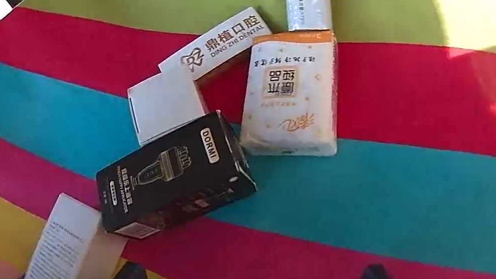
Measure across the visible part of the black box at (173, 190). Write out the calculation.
Actual span ~ 4.8 cm
Edge pixels: (152, 140), (186, 221)
Apparent span = sqrt((186 - 152)**2 + (221 - 140)**2) = 88 px
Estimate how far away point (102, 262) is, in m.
0.169
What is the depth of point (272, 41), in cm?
17.3
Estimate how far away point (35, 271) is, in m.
0.147
